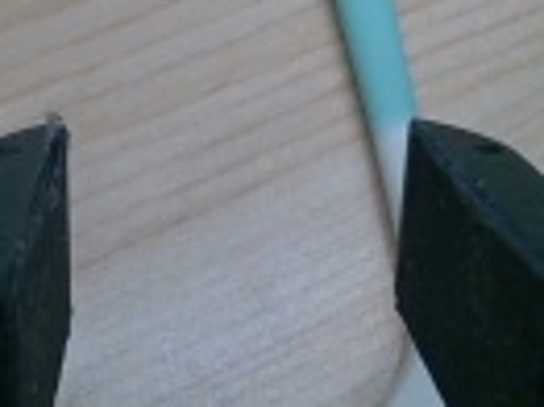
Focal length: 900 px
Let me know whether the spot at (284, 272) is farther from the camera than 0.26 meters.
no
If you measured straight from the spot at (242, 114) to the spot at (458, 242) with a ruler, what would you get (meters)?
My estimate is 0.086 meters.
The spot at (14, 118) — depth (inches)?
Looks like 6.5 inches.
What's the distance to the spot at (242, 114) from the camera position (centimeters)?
I'd say 17.2 centimeters.
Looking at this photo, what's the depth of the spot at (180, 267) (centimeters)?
The spot at (180, 267) sits about 15.6 centimeters away.
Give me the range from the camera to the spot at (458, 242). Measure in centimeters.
9.2 centimeters, roughly.
